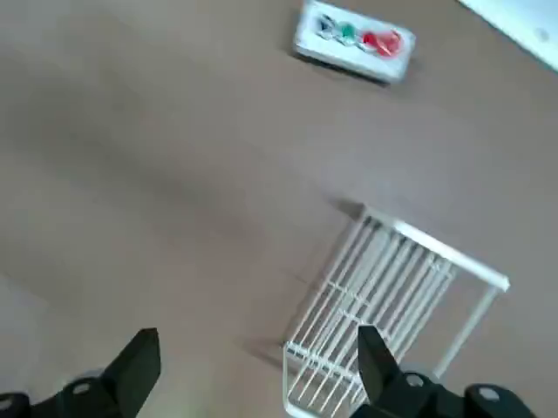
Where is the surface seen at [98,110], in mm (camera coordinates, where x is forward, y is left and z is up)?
(598, 325, 179)

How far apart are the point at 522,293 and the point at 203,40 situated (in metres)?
0.747

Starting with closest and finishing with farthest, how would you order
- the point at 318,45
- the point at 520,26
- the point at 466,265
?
1. the point at 466,265
2. the point at 318,45
3. the point at 520,26

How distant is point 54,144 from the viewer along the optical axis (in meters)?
0.606

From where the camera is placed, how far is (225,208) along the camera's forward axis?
2.024 ft

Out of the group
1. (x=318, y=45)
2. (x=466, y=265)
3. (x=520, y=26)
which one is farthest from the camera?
(x=520, y=26)

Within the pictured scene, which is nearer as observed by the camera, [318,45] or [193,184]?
[318,45]

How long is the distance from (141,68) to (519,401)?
26.00 inches

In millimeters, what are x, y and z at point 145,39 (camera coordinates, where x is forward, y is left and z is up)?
(585, 236, 299)

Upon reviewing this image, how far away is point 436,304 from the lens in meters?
0.633

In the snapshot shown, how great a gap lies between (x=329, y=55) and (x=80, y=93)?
0.438 meters

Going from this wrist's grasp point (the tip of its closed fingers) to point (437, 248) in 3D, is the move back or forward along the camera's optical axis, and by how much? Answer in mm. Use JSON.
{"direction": "forward", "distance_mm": 284}

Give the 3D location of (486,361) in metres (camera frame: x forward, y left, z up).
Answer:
(0.647, -0.400, -0.293)

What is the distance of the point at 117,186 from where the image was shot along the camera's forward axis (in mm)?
613

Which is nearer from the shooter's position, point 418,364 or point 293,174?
point 293,174

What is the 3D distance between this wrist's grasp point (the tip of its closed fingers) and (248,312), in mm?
505

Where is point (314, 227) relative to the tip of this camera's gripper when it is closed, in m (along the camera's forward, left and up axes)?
(0.464, -0.071, 0.023)

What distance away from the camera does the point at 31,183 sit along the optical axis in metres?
0.614

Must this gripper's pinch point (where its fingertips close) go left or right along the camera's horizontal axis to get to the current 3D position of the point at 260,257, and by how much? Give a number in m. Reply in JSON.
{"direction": "left", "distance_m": 0.028}

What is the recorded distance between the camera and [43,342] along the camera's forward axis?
2.124 feet

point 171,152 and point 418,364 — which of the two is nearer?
point 171,152

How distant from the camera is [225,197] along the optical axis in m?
0.615

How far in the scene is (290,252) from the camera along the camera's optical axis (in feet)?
2.051

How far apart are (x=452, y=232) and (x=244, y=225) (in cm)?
38.2

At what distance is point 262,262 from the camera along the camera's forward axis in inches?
24.71

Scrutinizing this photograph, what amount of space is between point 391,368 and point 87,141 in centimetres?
65.2

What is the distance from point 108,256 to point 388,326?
54.3 centimetres
